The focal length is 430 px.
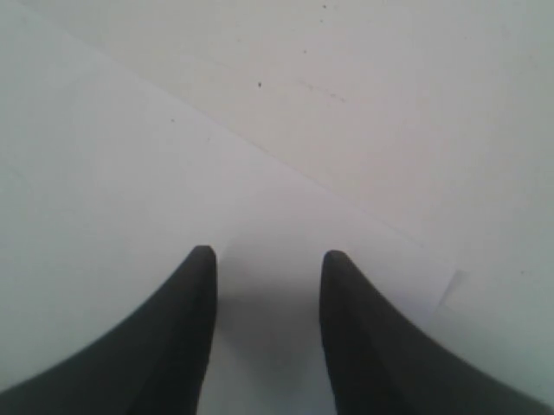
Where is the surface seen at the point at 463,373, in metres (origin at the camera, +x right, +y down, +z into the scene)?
(0.030, 0.029, 0.068)

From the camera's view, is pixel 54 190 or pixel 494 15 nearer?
pixel 54 190

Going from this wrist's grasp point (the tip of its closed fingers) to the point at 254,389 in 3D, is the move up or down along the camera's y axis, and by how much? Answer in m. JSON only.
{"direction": "down", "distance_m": 0.027}

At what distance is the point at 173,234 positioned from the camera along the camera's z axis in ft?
0.46

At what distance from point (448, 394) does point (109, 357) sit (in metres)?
0.05

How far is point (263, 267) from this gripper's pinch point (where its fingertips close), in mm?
21

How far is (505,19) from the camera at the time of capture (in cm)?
17.3

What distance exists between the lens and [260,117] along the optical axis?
0.511ft

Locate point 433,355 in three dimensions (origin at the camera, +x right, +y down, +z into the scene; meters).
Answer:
(0.027, 0.028, 0.073)

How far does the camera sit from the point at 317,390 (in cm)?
12.5

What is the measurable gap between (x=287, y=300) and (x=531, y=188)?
3.62 inches

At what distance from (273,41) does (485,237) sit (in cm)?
10.5

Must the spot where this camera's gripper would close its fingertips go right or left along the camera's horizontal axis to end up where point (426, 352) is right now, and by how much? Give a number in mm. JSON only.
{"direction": "right", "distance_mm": 27}

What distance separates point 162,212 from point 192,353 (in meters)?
0.06

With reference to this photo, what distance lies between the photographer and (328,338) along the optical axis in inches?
4.27

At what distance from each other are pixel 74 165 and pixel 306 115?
83 millimetres

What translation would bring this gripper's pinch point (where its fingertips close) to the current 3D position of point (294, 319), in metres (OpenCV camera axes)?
(0.006, 0.009, 0.014)

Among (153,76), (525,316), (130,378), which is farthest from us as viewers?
(153,76)

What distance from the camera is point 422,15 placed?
6.82 inches

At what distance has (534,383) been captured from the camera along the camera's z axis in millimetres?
126

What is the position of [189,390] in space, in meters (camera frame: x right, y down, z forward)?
(-0.018, 0.041, 0.088)

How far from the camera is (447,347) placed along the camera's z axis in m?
0.13

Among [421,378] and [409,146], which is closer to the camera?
[421,378]

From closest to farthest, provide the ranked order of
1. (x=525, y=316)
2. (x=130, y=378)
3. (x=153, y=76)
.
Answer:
1. (x=130, y=378)
2. (x=525, y=316)
3. (x=153, y=76)

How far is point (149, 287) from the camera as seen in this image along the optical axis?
0.440 feet

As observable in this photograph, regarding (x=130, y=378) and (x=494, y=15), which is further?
(x=494, y=15)

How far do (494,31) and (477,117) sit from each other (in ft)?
0.13
